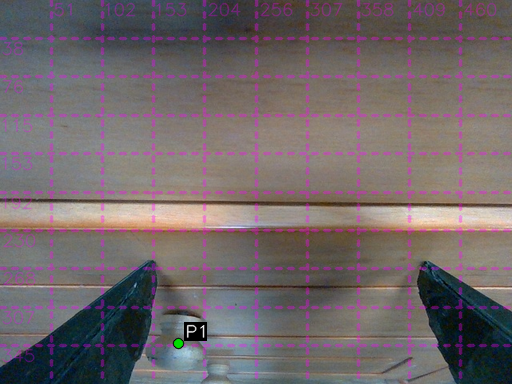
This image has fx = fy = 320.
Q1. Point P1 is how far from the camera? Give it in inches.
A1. 4.8 in

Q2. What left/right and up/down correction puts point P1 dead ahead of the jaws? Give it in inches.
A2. 1.5 in to the left, then 1.6 in down

